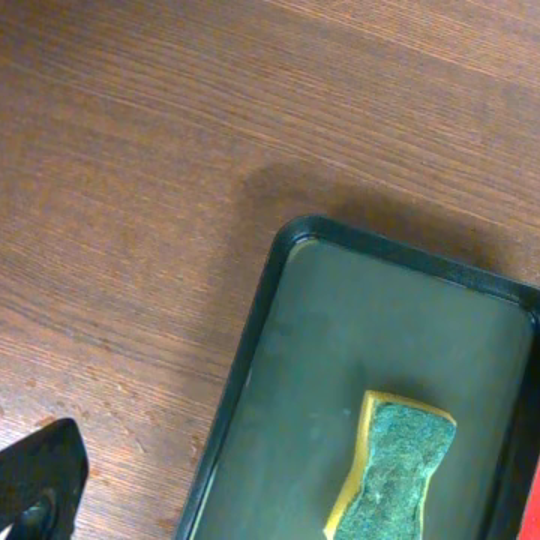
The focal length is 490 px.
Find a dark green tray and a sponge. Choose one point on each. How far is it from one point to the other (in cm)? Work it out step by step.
Dark green tray: pixel (378, 317), depth ~ 32.5 cm
Sponge: pixel (405, 429), depth ~ 29.3 cm
Gap across the image ~ 6.6 cm
Depth gap = 32.5 - 29.3 = 3.2 cm
Total distance = sqrt(gap across the image**2 + depth gap**2) = sqrt(6.6**2 + 3.2**2) = 7.3 cm
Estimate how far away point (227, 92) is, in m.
0.346
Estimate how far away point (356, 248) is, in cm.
32.5
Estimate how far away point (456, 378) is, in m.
0.322
